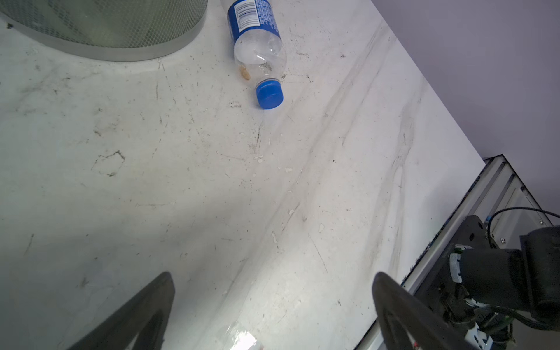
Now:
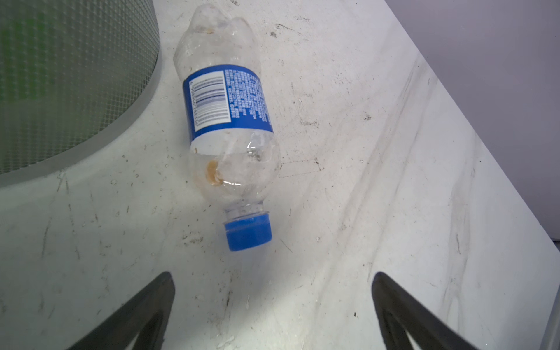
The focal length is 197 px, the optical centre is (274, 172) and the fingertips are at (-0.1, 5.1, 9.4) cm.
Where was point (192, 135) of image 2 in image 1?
[236, 37]
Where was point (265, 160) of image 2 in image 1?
[278, 55]
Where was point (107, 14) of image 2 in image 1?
out of view
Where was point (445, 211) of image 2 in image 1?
[397, 119]
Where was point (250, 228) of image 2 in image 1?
[271, 85]
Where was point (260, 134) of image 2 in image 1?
[275, 37]
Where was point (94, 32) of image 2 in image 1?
out of view
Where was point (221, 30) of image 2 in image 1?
out of view
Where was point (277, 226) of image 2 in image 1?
[284, 107]
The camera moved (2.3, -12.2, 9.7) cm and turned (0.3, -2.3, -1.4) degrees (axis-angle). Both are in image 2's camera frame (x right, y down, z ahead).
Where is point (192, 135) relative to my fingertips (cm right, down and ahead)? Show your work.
Same point in image 1: (236, 37)
Lens distortion: small, but non-square pixels can throw off triangulation
Estimated depth ≈ 12.6 cm
Right of the camera ≈ -5.2 cm
Down from the camera ≈ -2.2 cm
Offset = (right, down, depth) − fingertips = (-5.2, -2.2, 12.6) − (-0.1, 5.1, 9.4) = (-5.1, -7.3, 3.2) cm
Between the fingers? no
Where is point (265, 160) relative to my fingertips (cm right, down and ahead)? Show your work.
Same point in image 1: (278, 55)
Lens distortion: small, but non-square pixels can throw off triangulation
Estimated depth ≈ 14.1 cm
Right of the camera = (x − centre x) × depth ÷ focal length = (265 − 274) × 14.1 ÷ 197 = -0.6 cm
Down from the camera = (y − centre y) × depth ÷ focal length = (160 − 172) × 14.1 ÷ 197 = -0.9 cm
Offset = (right, down, depth) − fingertips = (-0.6, -0.9, 14.1) − (-0.1, 5.1, 9.4) = (-0.5, -6.0, 4.7) cm
Between the fingers? no
